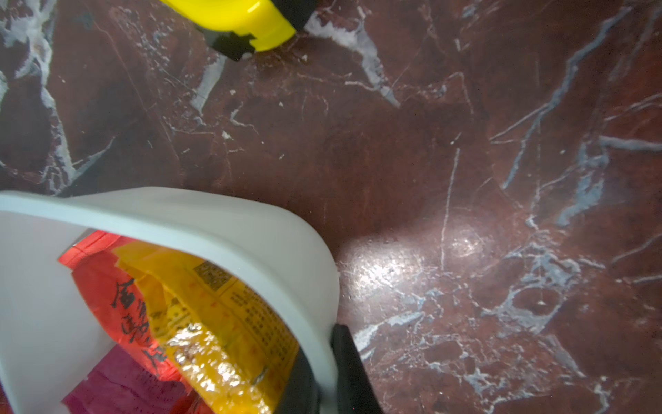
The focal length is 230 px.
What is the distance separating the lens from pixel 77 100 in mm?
147

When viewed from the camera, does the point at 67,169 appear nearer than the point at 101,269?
No

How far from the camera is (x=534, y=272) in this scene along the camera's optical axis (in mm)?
119

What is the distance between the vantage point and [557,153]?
105mm

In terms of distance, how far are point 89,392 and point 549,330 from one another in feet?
0.857

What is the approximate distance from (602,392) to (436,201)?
136 millimetres

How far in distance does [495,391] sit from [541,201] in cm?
11.0

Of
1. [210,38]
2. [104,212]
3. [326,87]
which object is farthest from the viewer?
[326,87]

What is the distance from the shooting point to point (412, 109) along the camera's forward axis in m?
0.112

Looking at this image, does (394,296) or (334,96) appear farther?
(394,296)

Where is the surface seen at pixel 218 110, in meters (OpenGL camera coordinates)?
(-0.060, 0.048, -0.130)

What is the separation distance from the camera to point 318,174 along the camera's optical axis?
5.05 inches

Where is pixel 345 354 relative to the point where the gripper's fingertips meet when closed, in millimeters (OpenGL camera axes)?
(6, 6, 21)

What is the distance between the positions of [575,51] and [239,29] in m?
0.136

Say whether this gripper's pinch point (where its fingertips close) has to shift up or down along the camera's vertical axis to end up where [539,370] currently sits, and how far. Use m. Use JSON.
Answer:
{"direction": "down", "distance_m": 0.037}

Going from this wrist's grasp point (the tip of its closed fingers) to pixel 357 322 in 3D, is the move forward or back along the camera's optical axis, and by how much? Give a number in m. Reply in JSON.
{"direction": "forward", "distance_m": 0.051}

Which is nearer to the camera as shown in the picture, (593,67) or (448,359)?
(593,67)

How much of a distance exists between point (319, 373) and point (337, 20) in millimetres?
132

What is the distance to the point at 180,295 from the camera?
0.269 feet

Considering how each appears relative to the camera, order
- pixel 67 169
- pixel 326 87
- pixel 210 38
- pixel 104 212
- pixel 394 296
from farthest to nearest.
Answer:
pixel 67 169 → pixel 394 296 → pixel 326 87 → pixel 210 38 → pixel 104 212

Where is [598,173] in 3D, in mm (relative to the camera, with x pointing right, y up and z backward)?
(122, 12, -103)

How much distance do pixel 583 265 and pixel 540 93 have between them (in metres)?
0.081

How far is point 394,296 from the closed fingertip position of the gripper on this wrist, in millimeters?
58

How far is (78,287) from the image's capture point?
12.2 cm

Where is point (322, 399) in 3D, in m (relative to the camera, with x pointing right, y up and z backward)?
(-0.001, -0.052, -0.066)

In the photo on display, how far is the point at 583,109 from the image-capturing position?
0.325ft

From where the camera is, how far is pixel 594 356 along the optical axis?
4.85 inches
